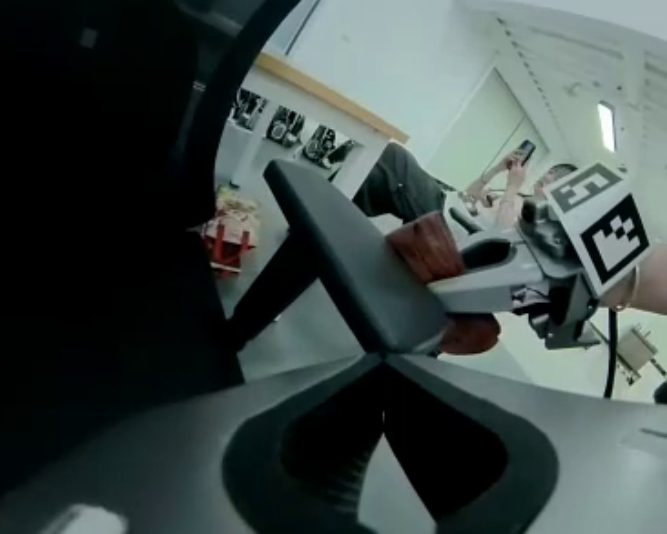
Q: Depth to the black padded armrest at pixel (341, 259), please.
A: Around 0.18 meters
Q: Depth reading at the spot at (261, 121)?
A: Around 1.29 meters
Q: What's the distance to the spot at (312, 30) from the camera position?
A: Around 2.00 meters
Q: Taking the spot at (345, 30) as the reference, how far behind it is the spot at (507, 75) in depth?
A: Around 0.70 meters
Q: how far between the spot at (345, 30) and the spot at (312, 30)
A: Around 0.32 meters
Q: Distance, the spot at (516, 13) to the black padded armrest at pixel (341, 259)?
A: Around 3.22 meters
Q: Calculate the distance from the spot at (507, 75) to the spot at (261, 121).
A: Around 3.63 meters
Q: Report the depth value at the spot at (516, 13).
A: Around 1.57 meters
